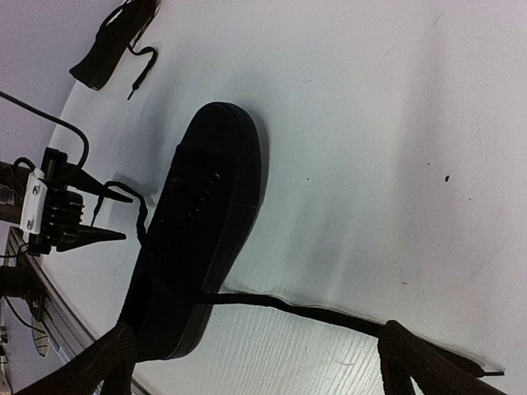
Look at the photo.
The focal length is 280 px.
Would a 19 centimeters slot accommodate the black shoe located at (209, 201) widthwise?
yes
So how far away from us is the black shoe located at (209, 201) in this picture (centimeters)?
about 22.6 centimeters
